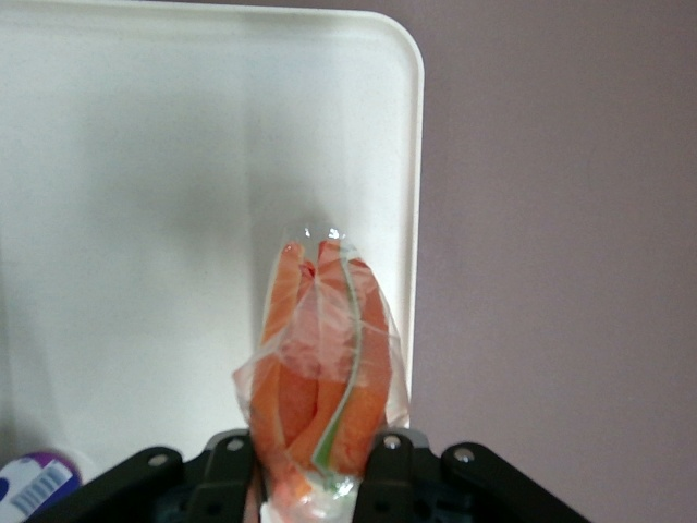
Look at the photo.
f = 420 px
Find the real distance, not the image one, between the wrapped sandwich at <319, 365> and the point at <17, 412>.
(A) 1887 mm
(B) 479 mm
(C) 241 mm
(D) 951 mm
C
Where along the depth axis is the wrapped sandwich at <319, 365>, counting from the camera?
(A) 73 mm
(B) 138 mm
(C) 262 mm
B
Quick sanity check: the point at <17, 412> more than 160 mm out from the camera?
(A) Yes
(B) No
A
Out of the point at <187, 252> and the point at <300, 385>, which one is the farther away?
(A) the point at <187, 252>
(B) the point at <300, 385>
A
How far from the camera would you say the point at <53, 57> is?
(A) 236 mm
(B) 407 mm
A
What's the depth of the point at <338, 76> in this frame?
(A) 152 mm
(B) 246 mm
B
